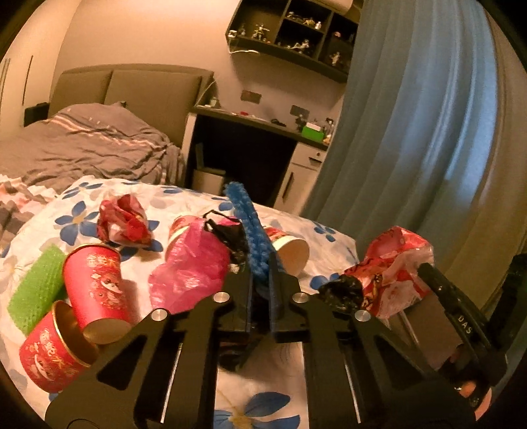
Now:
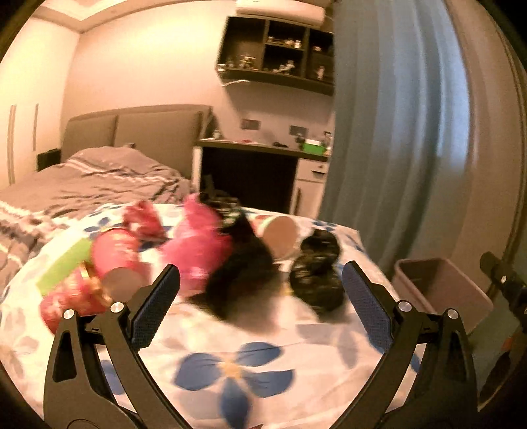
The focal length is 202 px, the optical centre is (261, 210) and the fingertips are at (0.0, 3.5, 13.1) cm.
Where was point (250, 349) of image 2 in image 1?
[260, 400]
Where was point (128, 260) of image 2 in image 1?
[109, 305]
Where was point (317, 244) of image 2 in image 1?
[343, 293]
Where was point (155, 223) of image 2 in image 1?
[140, 229]
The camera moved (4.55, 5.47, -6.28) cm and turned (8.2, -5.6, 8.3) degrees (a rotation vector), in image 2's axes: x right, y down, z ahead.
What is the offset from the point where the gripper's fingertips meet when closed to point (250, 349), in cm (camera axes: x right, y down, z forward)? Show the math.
Same point in image 1: (260, 400)
Lens distortion: too large to triangulate
Depth ≈ 15.7 cm
Right of the camera ≈ -1.0 cm
Down from the camera ≈ 13.1 cm
Offset = (right, down, depth) − fingertips = (-1.0, 13.1, 15.7) − (0.0, 3.5, 13.1) = (-1.0, 9.6, 2.6) cm
Between the fingers? no
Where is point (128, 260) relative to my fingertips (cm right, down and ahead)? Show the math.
Same point in image 1: (109, 305)
Lens distortion: too large to triangulate
Depth ≈ 17.8 cm
Right of the camera ≈ -14.4 cm
Down from the camera ≈ 5.4 cm
Offset = (right, down, depth) − fingertips = (-14.4, 5.4, 17.8) − (0.0, 3.5, 13.1) = (-14.4, 1.9, 4.7) cm
Between the fingers? no
